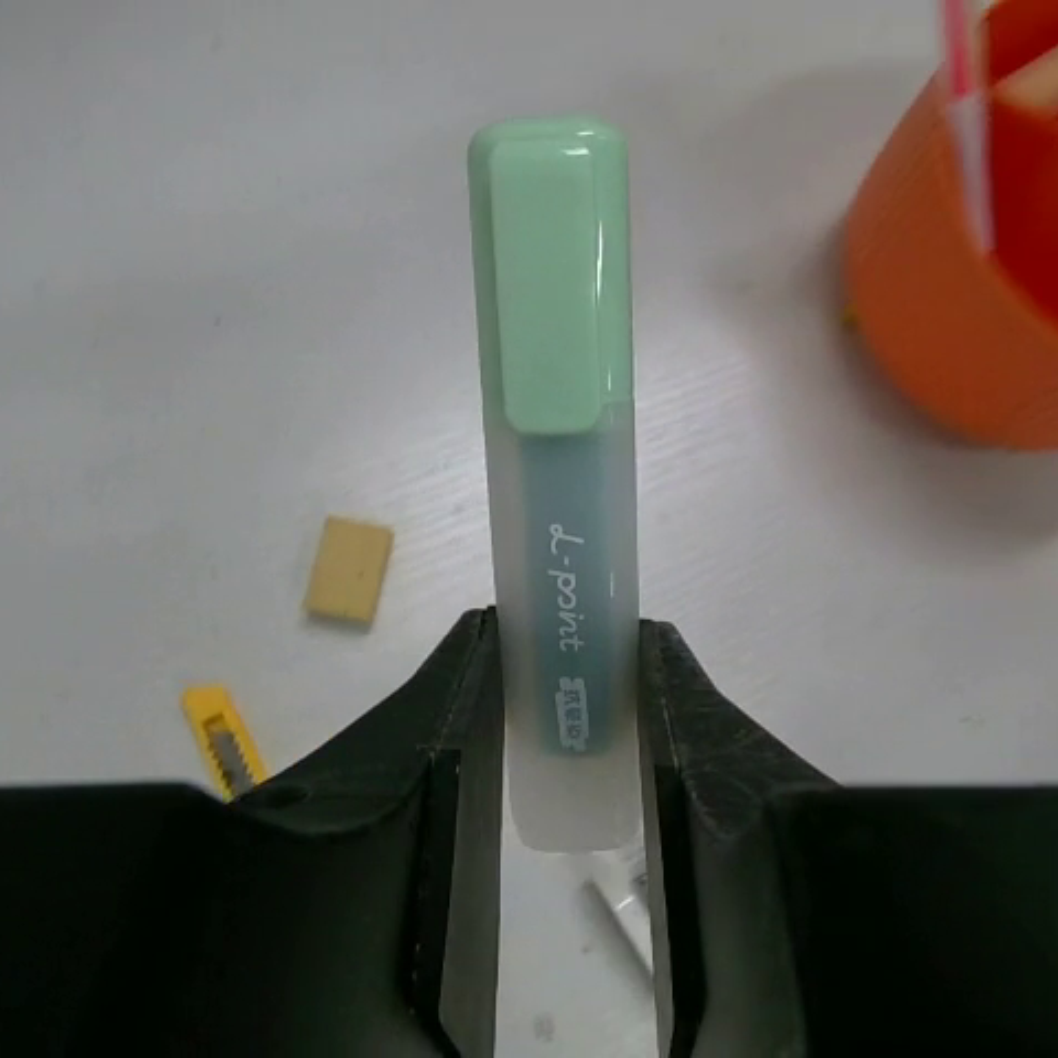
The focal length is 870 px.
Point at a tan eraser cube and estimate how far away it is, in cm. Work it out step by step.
Position in the image: (349, 571)
Opposite edges: (337, 618), (359, 524)
Size in the image = √((359 - 337)² + (618 - 524)²) = 97 px
True size ≈ 3.2 cm
Depth = focal length · true size / size in the image = 870 · 3.2 / 97 = 28.7 cm
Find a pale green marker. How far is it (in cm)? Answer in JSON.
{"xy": [549, 186], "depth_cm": 11.8}
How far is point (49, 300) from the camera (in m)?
0.295
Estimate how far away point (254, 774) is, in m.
0.273
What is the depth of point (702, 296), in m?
0.344
